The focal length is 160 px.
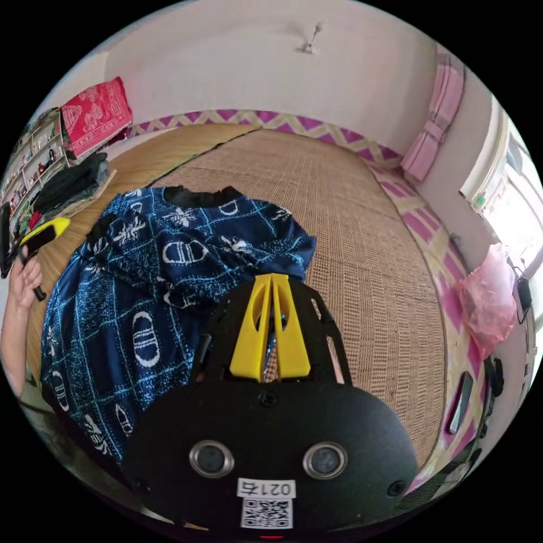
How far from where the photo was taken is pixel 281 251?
0.301m

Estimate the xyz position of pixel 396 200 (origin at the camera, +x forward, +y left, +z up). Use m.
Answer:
(0.659, -0.661, 0.418)

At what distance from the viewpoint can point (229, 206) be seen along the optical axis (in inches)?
14.93

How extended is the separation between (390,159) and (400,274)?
5.226 feet

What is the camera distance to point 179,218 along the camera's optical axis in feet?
1.075

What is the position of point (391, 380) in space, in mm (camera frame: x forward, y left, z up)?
(218, -223, -196)

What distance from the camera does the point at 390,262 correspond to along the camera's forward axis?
386 millimetres

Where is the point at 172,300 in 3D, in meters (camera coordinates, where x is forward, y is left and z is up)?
(0.236, 0.169, -0.037)

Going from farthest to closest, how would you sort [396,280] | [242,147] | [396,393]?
[242,147], [396,280], [396,393]

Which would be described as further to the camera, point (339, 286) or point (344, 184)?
point (344, 184)

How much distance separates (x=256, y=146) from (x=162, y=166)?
0.532 metres

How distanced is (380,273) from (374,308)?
0.362 ft

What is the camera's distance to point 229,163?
1.908ft

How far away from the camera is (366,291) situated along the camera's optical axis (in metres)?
0.325

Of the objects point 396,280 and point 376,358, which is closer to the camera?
point 376,358

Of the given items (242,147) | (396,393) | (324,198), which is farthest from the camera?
(242,147)

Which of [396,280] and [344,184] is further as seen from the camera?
[344,184]

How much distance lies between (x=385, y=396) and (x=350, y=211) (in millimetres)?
539

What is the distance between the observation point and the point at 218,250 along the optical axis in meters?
0.274

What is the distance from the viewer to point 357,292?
322 mm

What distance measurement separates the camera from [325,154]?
851mm

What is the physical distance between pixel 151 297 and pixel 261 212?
29.8 cm

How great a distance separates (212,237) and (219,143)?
873 millimetres
